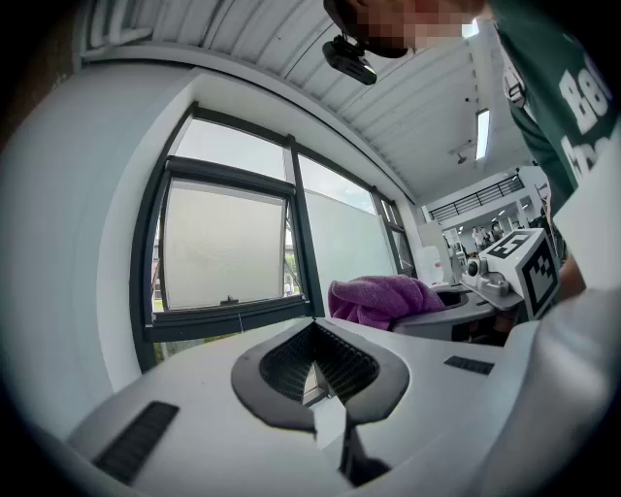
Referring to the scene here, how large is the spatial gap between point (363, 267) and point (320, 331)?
4.912 feet

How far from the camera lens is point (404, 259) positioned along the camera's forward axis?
7.670 feet

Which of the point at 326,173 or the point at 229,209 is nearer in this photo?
the point at 229,209

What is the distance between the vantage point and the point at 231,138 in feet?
2.898

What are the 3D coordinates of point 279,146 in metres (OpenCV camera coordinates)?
(-0.289, -0.935, 1.187)

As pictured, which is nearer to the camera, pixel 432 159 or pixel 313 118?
pixel 313 118

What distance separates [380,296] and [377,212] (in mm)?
2349

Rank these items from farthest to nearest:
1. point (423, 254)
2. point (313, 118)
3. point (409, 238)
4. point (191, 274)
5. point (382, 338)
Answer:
point (409, 238), point (423, 254), point (313, 118), point (191, 274), point (382, 338)

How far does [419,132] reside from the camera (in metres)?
1.425

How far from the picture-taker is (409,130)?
1.414 m

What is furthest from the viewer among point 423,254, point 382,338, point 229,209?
point 423,254

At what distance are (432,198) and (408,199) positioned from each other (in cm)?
85.6

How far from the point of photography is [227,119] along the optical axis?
2.788 ft

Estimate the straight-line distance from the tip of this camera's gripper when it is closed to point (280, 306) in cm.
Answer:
69.4

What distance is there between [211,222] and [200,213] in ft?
0.275

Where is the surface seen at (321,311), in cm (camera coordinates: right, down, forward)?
(6.3, 39.0, 84.4)

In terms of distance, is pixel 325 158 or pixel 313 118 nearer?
pixel 313 118

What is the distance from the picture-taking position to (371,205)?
2.153 meters

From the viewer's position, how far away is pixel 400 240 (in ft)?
7.986

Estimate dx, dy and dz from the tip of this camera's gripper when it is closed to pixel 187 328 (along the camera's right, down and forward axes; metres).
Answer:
(-0.506, 0.277, 0.332)

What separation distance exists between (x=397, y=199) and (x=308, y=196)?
8.344ft

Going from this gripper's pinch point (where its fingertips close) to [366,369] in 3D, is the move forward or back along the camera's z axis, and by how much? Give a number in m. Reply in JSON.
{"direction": "back", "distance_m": 0.057}

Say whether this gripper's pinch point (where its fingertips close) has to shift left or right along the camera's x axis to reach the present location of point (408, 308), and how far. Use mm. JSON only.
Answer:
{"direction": "right", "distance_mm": 85}

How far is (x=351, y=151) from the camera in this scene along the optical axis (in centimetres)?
150.5

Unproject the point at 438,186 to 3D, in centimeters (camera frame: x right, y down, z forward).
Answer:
(316.4, -150.1, 283.3)

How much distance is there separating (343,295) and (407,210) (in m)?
3.319

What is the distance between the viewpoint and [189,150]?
26.44 inches
